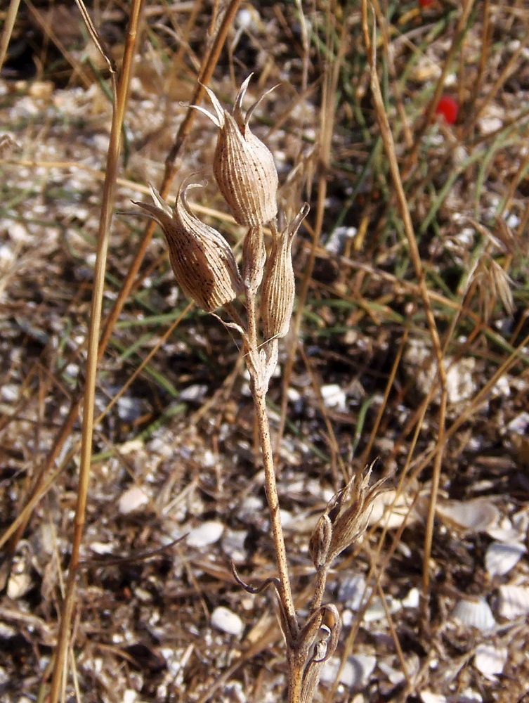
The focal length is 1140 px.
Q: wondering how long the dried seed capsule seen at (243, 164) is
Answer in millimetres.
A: Around 14 mm
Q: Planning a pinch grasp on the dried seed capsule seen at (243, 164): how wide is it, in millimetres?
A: Around 6 mm
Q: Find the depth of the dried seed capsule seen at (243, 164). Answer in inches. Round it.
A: Around 4 in
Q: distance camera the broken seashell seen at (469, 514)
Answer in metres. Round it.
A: Around 0.20 m
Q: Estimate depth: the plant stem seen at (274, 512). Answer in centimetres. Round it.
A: Around 12 cm
